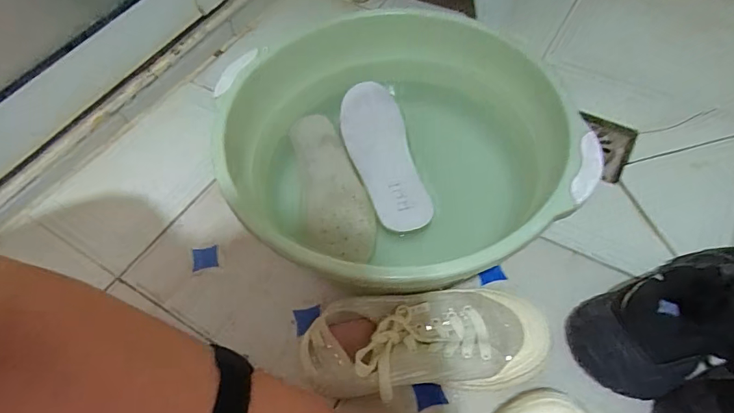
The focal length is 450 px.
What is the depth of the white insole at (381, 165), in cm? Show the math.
Opposite edges: (357, 83), (409, 231)
True size across the line of sight ~ 18.7 cm
Size in the image = sqrt((409 - 357)**2 + (231 - 83)**2) = 157 px
Distance = focal length * true size / size in the image = 450 * 18.7 / 157 = 53.6 cm
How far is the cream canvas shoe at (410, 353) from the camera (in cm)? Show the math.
Opposite edges: (299, 354), (549, 335)
True size across the line of sight ~ 24.6 cm
Size in the image = sqrt((549 - 299)**2 + (354 - 335)**2) = 251 px
Distance = focal length * true size / size in the image = 450 * 24.6 / 251 = 44.1 cm
